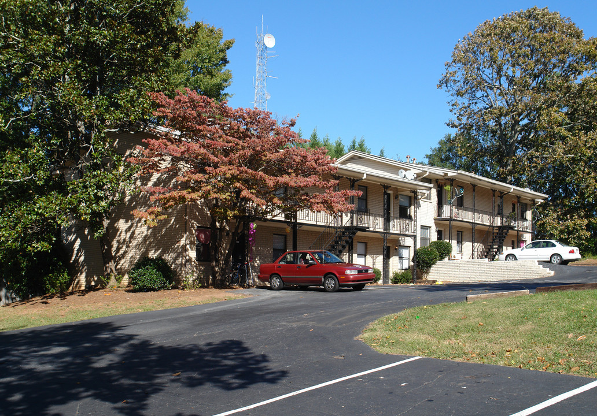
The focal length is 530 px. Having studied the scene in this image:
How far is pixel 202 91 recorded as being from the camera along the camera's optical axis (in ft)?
114

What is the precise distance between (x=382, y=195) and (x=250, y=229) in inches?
399

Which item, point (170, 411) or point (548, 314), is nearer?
point (170, 411)

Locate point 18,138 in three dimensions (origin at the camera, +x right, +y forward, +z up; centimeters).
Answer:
(-993, 1878, 245)

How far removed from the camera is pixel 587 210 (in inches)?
1607

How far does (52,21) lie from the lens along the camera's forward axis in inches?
721

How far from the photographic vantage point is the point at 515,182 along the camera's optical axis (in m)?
43.2

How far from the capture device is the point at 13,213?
17.2 metres

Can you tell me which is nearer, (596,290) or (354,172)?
(596,290)

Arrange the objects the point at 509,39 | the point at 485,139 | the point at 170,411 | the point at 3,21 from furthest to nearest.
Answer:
the point at 485,139 > the point at 509,39 > the point at 3,21 > the point at 170,411

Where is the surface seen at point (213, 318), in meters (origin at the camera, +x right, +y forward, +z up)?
(-2.13, 13.29, -2.77)

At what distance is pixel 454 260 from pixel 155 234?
17.7 metres

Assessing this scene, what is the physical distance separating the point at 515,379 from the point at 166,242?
1805cm

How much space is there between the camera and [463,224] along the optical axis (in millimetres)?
35000

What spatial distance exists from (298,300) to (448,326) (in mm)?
7175

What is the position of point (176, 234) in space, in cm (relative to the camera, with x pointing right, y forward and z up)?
(-521, 2252, -114)

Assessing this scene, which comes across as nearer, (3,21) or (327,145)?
(3,21)

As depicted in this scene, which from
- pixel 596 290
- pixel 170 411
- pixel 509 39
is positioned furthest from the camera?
pixel 509 39

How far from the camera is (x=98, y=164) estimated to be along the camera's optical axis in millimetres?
19375

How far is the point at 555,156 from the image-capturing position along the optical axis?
127ft

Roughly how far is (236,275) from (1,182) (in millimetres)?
10125

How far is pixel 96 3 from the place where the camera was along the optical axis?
745 inches

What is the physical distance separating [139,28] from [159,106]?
3408mm
